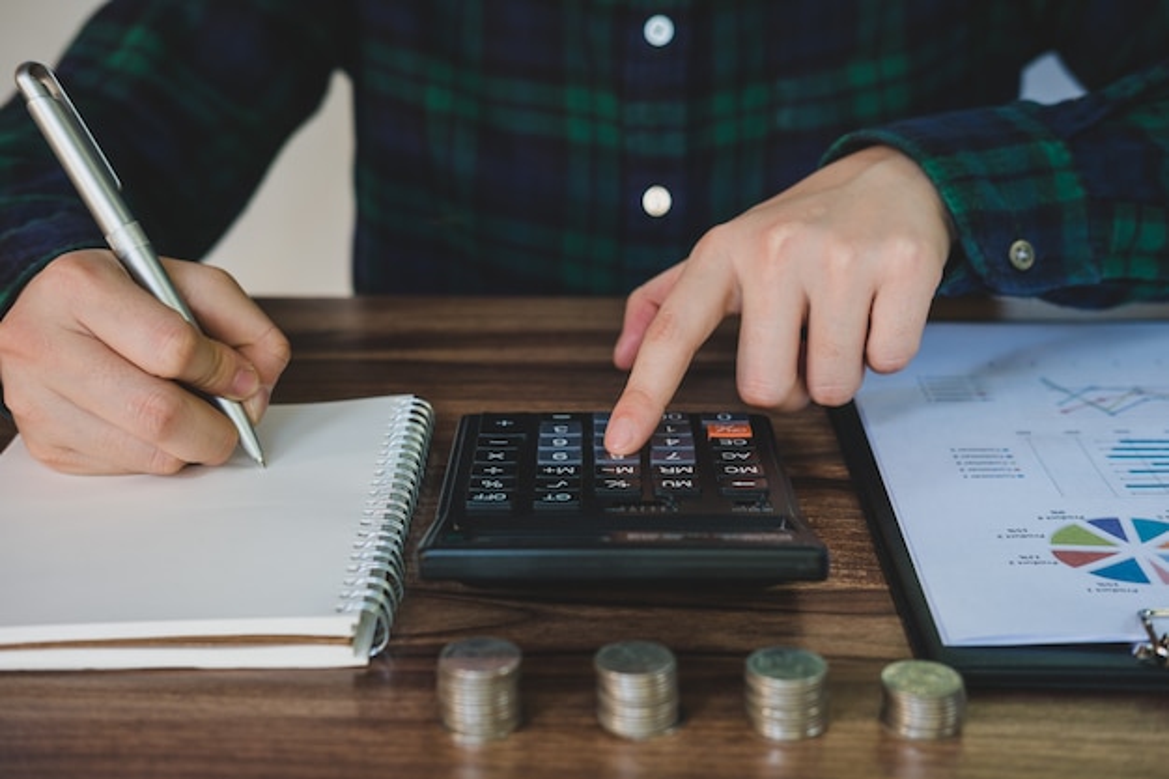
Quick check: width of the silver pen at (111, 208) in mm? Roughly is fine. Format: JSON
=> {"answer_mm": 10}
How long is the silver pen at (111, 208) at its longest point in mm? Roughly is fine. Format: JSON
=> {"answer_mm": 156}
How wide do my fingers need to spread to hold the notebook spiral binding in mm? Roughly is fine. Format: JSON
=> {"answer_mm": 16}
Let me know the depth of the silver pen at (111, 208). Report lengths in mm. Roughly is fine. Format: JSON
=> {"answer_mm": 684}
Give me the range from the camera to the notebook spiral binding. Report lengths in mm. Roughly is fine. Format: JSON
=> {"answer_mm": 632}
